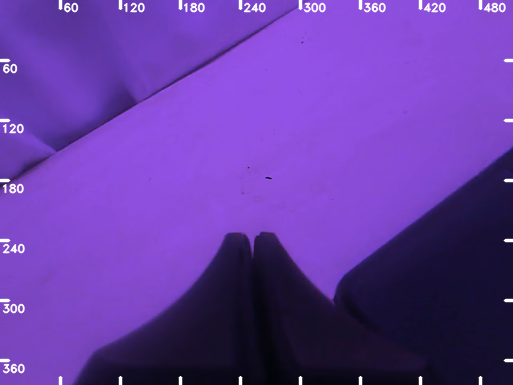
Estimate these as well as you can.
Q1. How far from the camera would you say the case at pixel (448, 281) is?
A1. The camera is 0.188 m from the case at pixel (448, 281).

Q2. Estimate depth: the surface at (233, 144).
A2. That's 0.346 m.

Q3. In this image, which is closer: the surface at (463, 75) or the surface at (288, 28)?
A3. That's the surface at (463, 75).

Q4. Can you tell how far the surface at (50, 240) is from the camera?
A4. About 0.350 m from the camera.

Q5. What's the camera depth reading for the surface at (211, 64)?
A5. I'd estimate 0.400 m.

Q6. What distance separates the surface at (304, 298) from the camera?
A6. It's roughly 0.081 m from the lens.

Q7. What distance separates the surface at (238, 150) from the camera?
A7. I'd say 0.341 m.

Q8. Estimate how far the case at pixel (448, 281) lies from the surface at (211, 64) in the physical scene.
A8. Straight line: 0.300 m.

